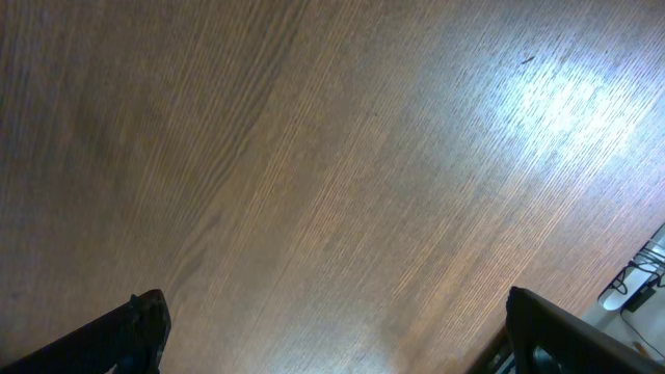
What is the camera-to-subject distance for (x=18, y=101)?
0.867 feet

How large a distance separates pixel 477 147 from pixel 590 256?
166mm

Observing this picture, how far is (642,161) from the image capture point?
289 mm

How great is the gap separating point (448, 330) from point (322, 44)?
0.997 feet

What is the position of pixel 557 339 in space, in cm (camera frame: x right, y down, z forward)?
(4.7, 3.2, 6.9)

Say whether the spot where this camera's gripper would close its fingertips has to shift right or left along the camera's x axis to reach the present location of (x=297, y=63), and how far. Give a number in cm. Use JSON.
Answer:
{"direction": "left", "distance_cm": 2.4}

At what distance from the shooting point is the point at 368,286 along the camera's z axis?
1.077ft

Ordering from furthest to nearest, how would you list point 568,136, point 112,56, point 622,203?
point 622,203
point 568,136
point 112,56

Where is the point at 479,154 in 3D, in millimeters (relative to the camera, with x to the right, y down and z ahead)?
(127, -27, 284)

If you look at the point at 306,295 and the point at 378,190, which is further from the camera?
the point at 306,295

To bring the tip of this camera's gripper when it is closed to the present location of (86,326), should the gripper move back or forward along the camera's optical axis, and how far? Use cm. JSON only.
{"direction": "back", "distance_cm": 2.3}

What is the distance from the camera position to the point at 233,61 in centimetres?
25.7

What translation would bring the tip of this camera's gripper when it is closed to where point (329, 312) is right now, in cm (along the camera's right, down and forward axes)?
(0.1, 9.2, 24.4)

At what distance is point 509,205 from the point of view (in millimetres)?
301

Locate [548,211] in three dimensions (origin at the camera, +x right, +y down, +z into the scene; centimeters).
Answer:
(19.9, 2.3, 30.4)

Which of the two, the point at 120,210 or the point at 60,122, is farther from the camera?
the point at 120,210

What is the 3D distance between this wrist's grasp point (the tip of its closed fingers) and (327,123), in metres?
0.20

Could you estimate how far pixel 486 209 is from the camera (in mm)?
302

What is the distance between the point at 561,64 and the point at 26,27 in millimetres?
405

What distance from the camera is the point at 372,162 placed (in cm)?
28.6

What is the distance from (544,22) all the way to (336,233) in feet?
0.77

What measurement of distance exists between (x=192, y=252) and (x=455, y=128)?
0.26 meters

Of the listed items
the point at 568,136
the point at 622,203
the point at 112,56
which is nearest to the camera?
the point at 112,56

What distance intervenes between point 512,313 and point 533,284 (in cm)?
29.7

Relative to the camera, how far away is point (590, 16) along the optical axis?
0.25 m

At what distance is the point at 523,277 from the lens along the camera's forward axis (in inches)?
12.92
